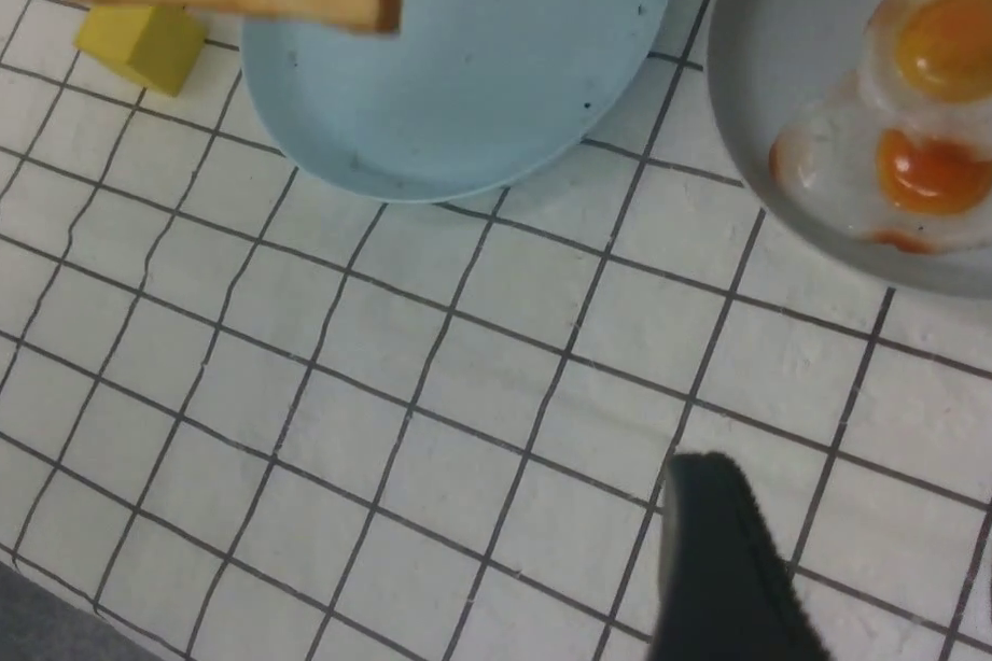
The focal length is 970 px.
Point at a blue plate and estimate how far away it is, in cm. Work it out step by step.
Position in the image: (428, 113)
Edges: (242, 43), (651, 43)
Size in pixels = 651 - 242 = 409 px
Physical size ≈ 17.8 cm
Depth = focal length · physical size / size in pixels = 970 · 17.8 / 409 = 42.2 cm
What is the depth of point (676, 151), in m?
0.37
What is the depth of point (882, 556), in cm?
30.5
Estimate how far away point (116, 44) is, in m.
0.43
